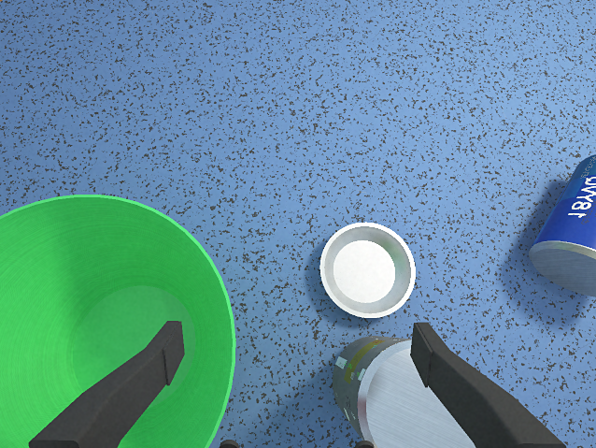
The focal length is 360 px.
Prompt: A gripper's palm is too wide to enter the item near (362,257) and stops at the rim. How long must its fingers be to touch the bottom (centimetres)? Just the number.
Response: 1.4

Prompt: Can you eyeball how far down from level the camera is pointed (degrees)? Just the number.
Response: 74

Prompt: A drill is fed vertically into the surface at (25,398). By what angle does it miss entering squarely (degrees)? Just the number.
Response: 63

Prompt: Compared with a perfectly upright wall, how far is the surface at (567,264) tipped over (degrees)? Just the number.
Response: 0

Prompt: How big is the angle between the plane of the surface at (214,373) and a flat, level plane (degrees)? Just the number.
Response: 65

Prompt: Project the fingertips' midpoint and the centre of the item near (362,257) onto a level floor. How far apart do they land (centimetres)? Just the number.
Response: 8.7

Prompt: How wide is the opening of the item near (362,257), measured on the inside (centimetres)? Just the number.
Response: 7.7

